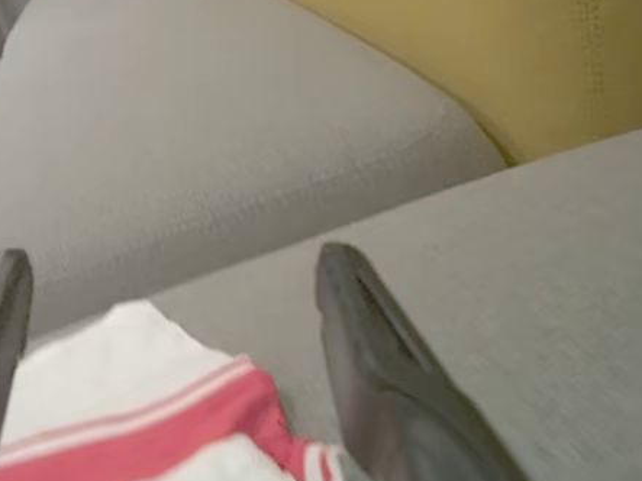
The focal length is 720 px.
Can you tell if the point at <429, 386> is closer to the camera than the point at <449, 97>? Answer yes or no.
Yes.

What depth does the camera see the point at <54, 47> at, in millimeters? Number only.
1096

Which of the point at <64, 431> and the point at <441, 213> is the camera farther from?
point at <441, 213>

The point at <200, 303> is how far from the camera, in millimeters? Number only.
352

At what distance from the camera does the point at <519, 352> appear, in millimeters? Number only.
268

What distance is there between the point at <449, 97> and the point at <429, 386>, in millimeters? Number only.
549

